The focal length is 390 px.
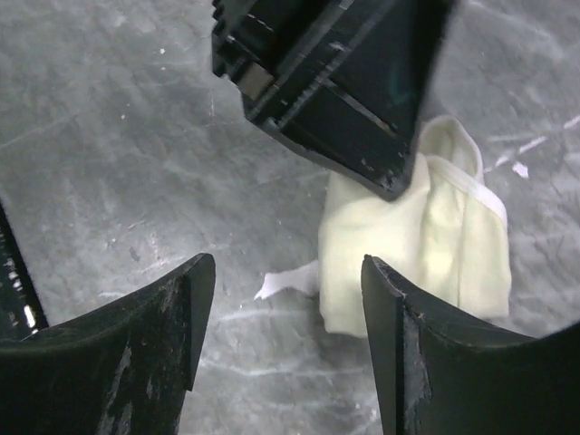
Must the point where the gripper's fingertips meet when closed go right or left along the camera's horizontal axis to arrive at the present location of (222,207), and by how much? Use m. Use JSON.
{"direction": "left", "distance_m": 0.035}

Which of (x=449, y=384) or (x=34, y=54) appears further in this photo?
(x=34, y=54)

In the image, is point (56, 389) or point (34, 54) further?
point (34, 54)

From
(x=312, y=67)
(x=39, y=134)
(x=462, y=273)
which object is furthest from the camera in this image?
(x=39, y=134)

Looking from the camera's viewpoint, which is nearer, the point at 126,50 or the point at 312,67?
the point at 312,67

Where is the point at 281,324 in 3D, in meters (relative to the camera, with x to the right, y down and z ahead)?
(-0.004, 0.054, 0.198)

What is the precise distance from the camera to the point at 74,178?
8.69 inches

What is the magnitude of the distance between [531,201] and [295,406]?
0.16 m

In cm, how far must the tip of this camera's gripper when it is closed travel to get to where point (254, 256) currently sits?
5.8

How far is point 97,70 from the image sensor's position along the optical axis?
0.23 m

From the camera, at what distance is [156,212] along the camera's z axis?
21.3 cm

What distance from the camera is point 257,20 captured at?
10.7 cm

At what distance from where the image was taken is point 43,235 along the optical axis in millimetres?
217

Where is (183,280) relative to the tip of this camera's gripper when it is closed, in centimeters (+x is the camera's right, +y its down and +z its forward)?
(-3.3, 0.2, -2.5)

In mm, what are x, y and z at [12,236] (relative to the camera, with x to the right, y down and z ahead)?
(-152, 10, 218)

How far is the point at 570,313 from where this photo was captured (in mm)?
186

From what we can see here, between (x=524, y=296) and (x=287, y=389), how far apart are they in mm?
125

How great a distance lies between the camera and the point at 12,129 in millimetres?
229

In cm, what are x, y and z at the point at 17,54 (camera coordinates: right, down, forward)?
(-16.2, -9.7, 23.7)

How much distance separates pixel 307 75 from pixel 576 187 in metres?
0.17

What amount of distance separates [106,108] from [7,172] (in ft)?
0.22

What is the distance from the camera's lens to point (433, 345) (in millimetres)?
73

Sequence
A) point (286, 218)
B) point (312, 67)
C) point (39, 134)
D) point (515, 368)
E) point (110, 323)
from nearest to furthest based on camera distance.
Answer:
point (515, 368), point (110, 323), point (312, 67), point (286, 218), point (39, 134)

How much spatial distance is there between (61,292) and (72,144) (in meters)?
0.08

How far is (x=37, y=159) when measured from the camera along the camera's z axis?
0.23 m

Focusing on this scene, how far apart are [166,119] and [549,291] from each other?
220mm

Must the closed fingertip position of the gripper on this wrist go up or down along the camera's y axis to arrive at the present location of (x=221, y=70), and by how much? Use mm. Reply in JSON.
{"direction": "up", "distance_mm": 66}
